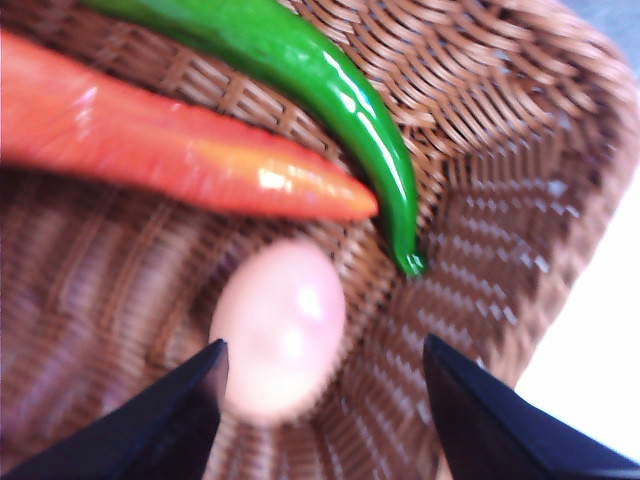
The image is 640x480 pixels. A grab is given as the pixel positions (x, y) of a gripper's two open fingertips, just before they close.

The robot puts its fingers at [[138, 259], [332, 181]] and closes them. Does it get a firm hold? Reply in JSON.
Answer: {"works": false, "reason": "misses"}

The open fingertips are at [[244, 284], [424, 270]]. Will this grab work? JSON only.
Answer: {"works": false, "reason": "finger_hits_object"}

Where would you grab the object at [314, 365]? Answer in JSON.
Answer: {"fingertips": [[182, 329], [367, 297]]}

